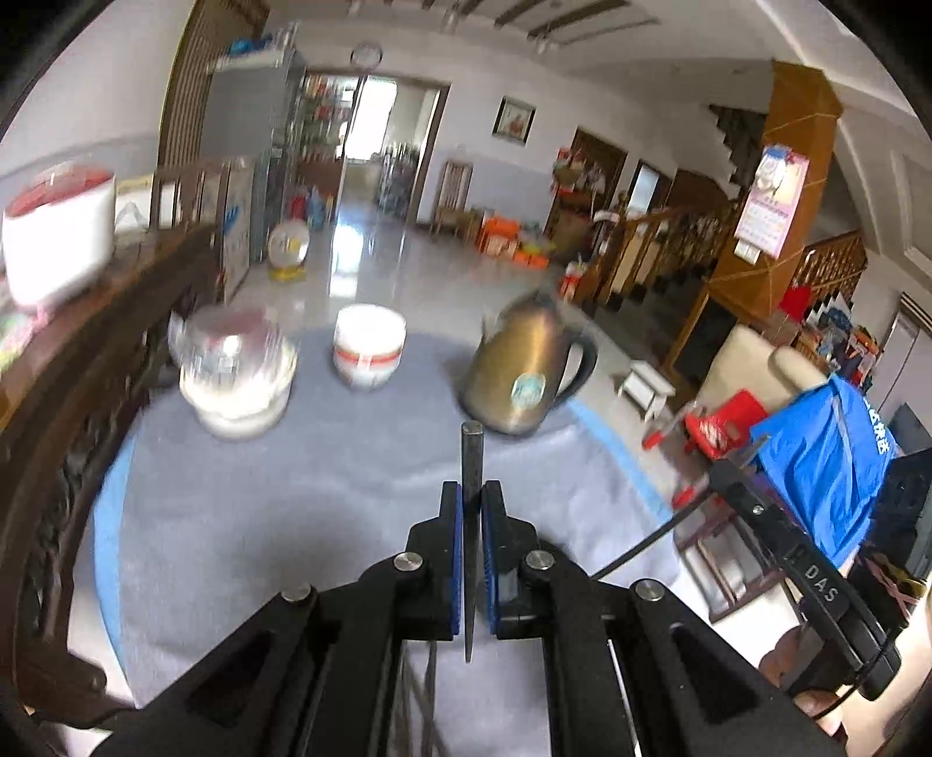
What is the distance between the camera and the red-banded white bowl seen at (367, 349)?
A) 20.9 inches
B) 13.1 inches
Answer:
A) 20.9 inches
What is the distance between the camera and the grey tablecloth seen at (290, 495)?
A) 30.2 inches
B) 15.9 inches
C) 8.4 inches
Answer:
B) 15.9 inches
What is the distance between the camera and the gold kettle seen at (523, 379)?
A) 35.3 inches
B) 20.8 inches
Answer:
B) 20.8 inches
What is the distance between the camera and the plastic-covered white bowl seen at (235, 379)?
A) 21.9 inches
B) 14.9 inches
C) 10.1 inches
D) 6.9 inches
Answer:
B) 14.9 inches
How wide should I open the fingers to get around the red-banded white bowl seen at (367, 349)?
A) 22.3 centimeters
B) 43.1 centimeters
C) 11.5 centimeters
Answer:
C) 11.5 centimeters
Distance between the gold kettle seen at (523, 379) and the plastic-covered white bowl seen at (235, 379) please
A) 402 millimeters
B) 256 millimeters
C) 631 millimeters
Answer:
A) 402 millimeters
